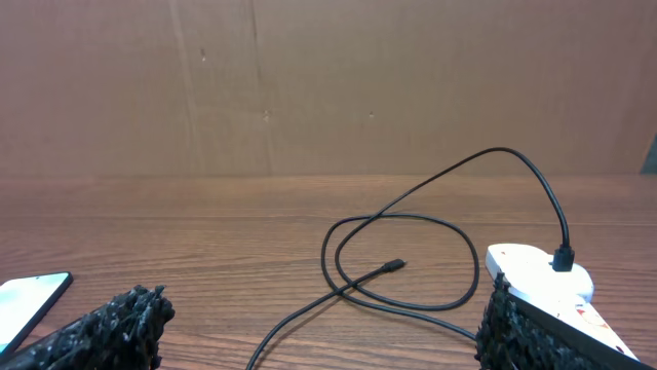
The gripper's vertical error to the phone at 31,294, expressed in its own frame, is 19 cm down.
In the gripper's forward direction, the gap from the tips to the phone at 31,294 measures 21 cm.
